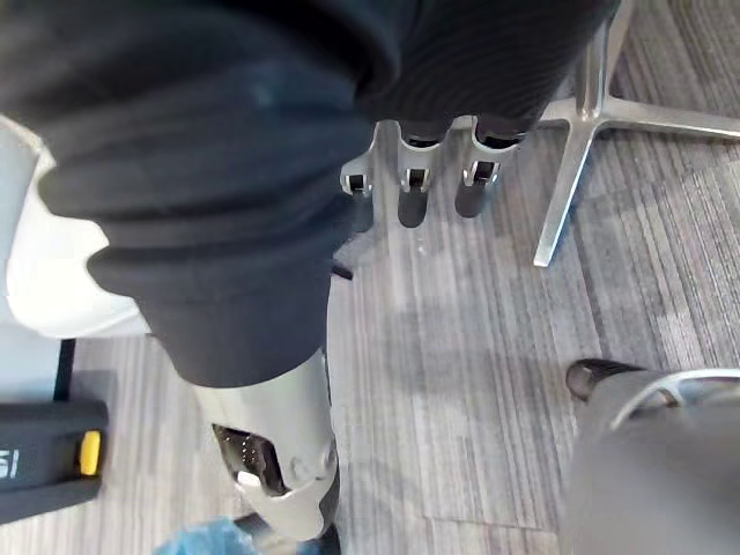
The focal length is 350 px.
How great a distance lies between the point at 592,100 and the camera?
0.529 meters

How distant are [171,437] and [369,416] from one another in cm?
56.2

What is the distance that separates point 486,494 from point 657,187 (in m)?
0.534

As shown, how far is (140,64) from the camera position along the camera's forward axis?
0.113 ft

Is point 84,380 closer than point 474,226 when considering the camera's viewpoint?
No

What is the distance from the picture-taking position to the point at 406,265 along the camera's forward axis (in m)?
0.690

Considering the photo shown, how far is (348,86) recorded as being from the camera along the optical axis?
49mm

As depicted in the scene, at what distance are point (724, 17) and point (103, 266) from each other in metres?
0.859

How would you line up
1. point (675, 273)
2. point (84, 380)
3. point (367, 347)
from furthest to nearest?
point (84, 380) > point (367, 347) > point (675, 273)

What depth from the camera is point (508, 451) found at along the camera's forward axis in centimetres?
54.5

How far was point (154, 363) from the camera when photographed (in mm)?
1002

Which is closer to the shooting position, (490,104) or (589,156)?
(490,104)

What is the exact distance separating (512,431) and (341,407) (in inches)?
12.24

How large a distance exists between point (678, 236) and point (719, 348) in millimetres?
163

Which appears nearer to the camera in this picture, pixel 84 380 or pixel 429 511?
pixel 429 511

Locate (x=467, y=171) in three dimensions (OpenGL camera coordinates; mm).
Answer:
(45, 50, -147)

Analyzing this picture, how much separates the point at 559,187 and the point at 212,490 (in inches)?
35.94

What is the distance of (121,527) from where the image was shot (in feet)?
2.980

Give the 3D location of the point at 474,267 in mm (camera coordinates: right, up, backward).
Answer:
(205, 43, -627)

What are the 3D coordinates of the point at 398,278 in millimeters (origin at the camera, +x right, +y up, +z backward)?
(74, 27, -693)

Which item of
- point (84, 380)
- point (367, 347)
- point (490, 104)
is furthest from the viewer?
point (84, 380)

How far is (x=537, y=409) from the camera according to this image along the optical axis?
0.539 meters

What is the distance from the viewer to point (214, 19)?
3.5cm
